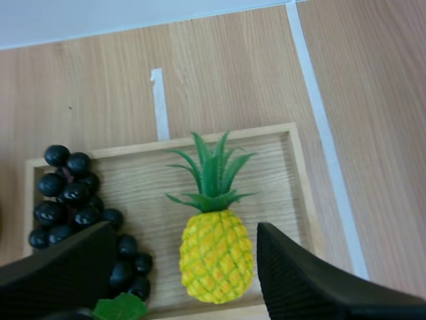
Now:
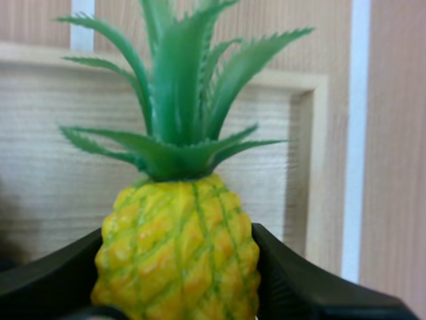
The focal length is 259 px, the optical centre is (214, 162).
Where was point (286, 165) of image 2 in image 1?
[287, 175]
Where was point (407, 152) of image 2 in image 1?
[368, 153]
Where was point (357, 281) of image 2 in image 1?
[359, 244]
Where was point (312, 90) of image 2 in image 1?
[288, 131]
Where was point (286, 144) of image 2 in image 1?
[284, 164]
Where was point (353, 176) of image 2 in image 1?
[335, 175]
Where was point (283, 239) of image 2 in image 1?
[297, 221]
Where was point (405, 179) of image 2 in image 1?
[372, 170]
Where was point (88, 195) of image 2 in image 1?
[179, 213]
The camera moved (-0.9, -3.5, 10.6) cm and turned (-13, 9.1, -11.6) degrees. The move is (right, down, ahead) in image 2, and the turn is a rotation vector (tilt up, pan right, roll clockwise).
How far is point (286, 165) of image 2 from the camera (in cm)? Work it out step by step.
In image 1: (287, 175)
Lens distortion: small
Corrected for the turn = (287, 175) rotated by (13, -9.1, 11.6) degrees = (247, 127)
Disparity in x = 247 − 286 = -39 px
Pixels from centre = 247 − 214 = 33 px
Depth = (focal length × move right − pixels from centre × move ahead) ÷ disparity = (259 × (-0.9) − 33 × 10.6) ÷ (-39) = (-233.1 − 349.8) ÷ (-39) = -582.9 ÷ (-39) = 14.9 cm
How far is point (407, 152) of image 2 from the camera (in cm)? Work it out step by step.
In image 1: (368, 153)
Lens distortion: small
Corrected for the turn = (368, 153) rotated by (13, -9.1, 11.6) degrees = (324, 122)
Disparity in x = 324 − 407 = -83 px
Pixels from centre = 324 − 214 = 110 px
Depth = (focal length × move right − pixels from centre × move ahead) ÷ disparity = (259 × (-0.9) − 110 × 10.6) ÷ (-83) = (-233.1 − 1166) ÷ (-83) = -1399.1 ÷ (-83) = 16.9 cm
